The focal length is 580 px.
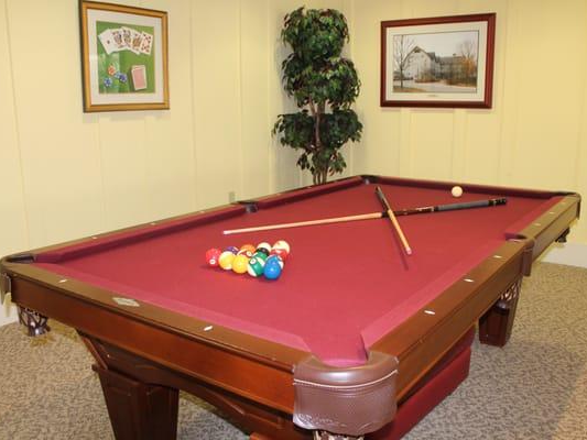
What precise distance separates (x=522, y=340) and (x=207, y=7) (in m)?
3.08

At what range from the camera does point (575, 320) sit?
3.33 m

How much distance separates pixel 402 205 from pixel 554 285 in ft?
5.47

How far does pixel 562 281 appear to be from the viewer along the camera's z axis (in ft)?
13.3

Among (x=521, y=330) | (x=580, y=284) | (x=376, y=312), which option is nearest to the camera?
(x=376, y=312)

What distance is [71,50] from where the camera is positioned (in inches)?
135

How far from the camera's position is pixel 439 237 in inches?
89.4

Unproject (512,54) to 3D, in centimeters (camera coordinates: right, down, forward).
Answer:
(166, -126, 444)

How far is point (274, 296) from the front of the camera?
163cm

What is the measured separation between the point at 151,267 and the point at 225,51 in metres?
2.92

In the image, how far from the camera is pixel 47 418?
2.35 metres

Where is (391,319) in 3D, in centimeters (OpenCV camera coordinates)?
(24, 24, 141)

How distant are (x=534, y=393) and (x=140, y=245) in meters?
1.77

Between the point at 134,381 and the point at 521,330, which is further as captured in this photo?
the point at 521,330

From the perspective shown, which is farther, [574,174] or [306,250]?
[574,174]

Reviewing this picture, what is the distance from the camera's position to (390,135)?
16.7 ft

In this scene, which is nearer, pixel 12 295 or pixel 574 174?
pixel 12 295

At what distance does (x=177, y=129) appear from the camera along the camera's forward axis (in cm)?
417

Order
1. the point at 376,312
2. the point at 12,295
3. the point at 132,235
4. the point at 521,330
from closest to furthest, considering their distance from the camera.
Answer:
the point at 376,312, the point at 12,295, the point at 132,235, the point at 521,330

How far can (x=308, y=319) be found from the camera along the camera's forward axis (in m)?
1.46

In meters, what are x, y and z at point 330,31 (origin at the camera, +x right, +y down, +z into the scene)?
(0.29, -1.47, 4.56)

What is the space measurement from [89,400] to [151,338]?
1280 mm

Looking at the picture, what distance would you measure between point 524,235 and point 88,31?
271 cm
